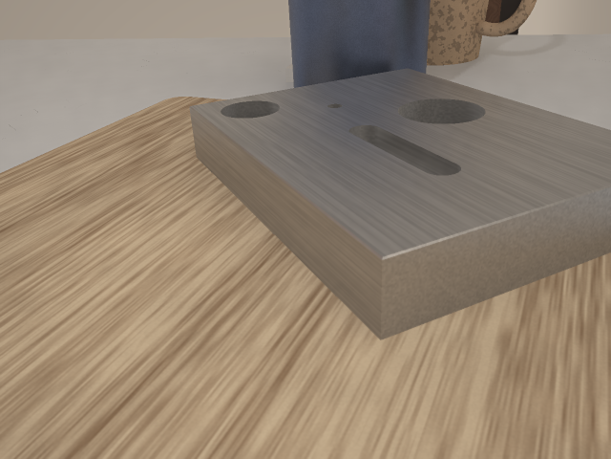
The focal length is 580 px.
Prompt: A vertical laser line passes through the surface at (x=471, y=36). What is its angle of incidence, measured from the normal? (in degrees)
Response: 83

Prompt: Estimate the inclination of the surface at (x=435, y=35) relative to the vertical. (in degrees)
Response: 5

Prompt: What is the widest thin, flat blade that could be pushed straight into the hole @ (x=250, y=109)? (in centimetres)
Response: 2.8

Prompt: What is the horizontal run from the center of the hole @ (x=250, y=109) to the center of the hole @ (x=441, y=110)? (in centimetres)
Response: 8.7

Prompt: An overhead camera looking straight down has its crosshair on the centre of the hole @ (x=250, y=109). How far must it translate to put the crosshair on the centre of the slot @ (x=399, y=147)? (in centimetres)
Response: 8.5

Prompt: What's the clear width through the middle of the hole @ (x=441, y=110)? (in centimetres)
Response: 3.8

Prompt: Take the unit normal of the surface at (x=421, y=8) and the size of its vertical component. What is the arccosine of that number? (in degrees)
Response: 89

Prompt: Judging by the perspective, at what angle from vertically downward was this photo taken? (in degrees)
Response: 62

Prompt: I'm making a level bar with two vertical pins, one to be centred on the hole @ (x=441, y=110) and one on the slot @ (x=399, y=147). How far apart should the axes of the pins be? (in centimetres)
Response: 5.0

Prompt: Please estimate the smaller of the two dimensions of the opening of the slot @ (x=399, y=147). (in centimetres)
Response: 1.3

